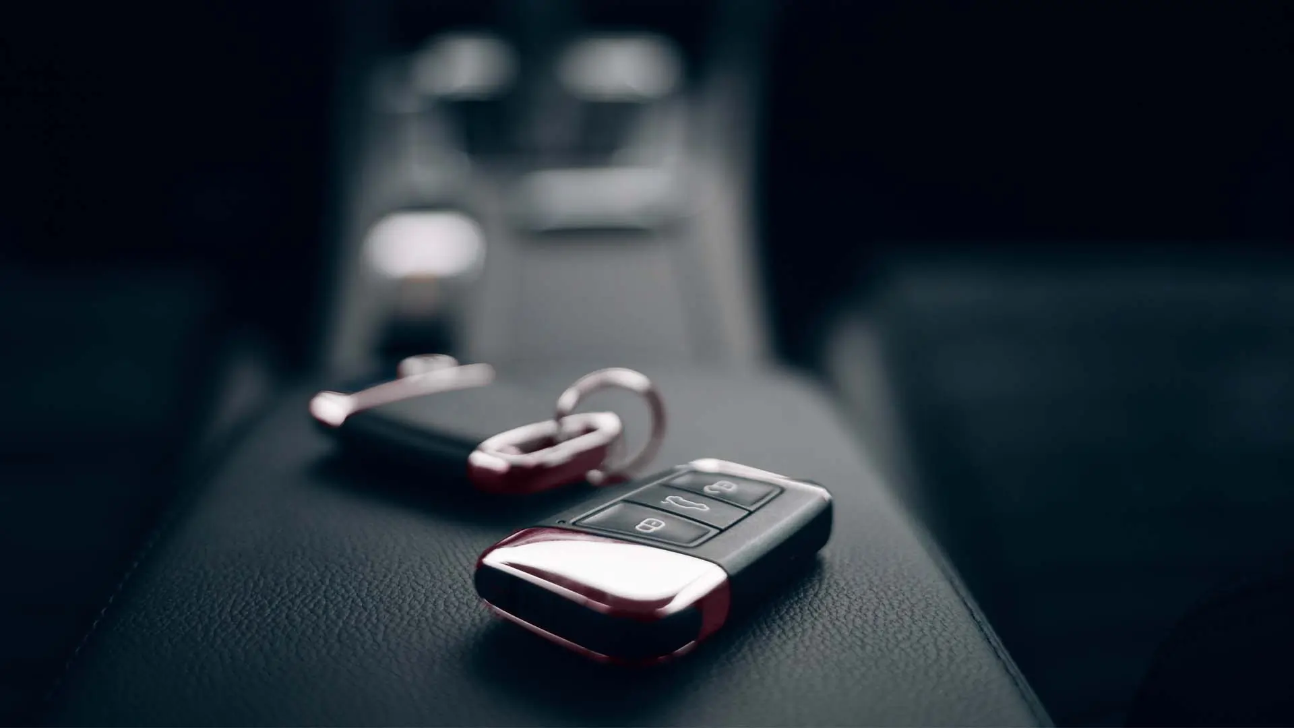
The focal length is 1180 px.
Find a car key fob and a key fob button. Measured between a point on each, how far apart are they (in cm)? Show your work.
Car key fob: at (656, 559), depth ≈ 17.3 cm
Key fob button: at (647, 524), depth ≈ 18.6 cm
Gap across the image ≈ 0.4 cm
Depth gap = 18.6 - 17.3 = 1.3 cm
Distance = √(gap across the image² + depth gap²) = √(0.4² + 1.3²) = 1.4 cm
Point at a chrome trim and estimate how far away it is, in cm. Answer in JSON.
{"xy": [611, 579], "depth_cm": 16.7}
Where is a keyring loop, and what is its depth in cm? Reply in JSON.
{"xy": [624, 383], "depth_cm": 24.5}
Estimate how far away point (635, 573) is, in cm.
16.9
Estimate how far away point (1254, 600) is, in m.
0.200
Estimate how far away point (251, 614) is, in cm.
18.6
